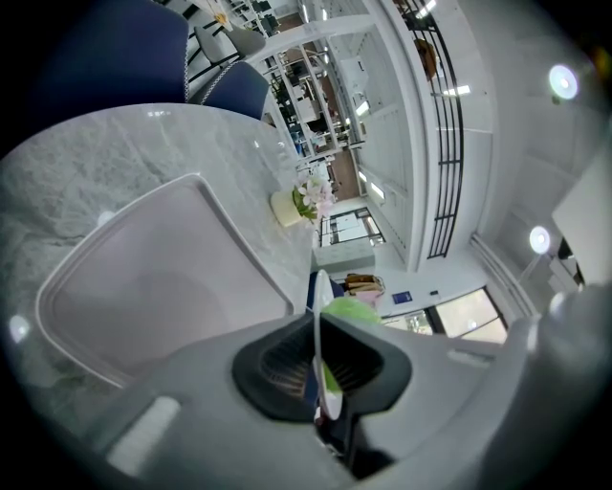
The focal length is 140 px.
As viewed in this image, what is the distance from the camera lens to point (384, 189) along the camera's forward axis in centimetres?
415.0

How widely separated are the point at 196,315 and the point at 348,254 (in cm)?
445.8

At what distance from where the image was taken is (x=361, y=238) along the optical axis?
4690mm

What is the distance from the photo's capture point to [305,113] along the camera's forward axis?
1.832 m

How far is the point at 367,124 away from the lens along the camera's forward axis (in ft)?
11.041

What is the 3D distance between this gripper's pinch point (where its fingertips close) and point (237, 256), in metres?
0.225

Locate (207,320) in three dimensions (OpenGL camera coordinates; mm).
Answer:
(-154, -116, -172)

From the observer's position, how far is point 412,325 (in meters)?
2.936

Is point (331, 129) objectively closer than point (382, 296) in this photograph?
Yes

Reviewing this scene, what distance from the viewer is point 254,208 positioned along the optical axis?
38.2 cm

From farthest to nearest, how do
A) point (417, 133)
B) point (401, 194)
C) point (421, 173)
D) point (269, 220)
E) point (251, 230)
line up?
1. point (401, 194)
2. point (421, 173)
3. point (417, 133)
4. point (269, 220)
5. point (251, 230)

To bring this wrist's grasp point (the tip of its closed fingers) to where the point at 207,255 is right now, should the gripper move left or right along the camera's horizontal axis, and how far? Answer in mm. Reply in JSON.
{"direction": "left", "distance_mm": 176}

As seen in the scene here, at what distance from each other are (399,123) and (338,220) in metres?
4.250

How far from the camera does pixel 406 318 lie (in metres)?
3.124

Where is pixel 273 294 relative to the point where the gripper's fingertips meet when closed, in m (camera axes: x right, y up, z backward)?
(-0.108, -0.083, -0.249)

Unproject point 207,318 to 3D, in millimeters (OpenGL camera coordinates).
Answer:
(-154, -114, -173)

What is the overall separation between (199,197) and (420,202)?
11.380 feet

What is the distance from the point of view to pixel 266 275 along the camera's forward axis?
0.335 meters

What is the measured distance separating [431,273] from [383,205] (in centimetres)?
270.9

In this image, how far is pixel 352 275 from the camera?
370.6 centimetres

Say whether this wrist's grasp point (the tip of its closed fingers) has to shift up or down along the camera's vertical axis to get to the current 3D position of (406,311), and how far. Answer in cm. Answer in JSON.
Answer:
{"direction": "down", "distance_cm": 169.8}

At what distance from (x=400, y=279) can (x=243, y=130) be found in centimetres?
451.5

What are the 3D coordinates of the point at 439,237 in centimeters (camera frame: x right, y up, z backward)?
(351.8, 12.7, -316.6)

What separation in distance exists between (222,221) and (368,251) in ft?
14.637

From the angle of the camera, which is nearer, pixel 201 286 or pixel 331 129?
pixel 201 286

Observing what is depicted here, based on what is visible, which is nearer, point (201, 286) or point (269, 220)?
point (201, 286)

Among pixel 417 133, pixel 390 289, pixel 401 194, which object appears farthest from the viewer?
pixel 390 289
